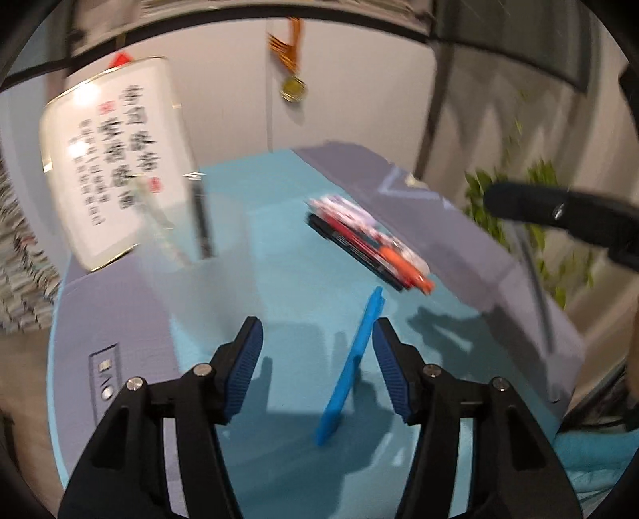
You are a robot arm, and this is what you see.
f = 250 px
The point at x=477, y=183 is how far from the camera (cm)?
51.1 cm
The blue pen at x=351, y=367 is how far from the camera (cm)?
16.3 cm
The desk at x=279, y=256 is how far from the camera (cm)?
24.2 cm
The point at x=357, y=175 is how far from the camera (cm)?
37.6 cm
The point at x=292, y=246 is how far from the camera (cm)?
25.2 cm
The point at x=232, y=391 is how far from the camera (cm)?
7.1 cm
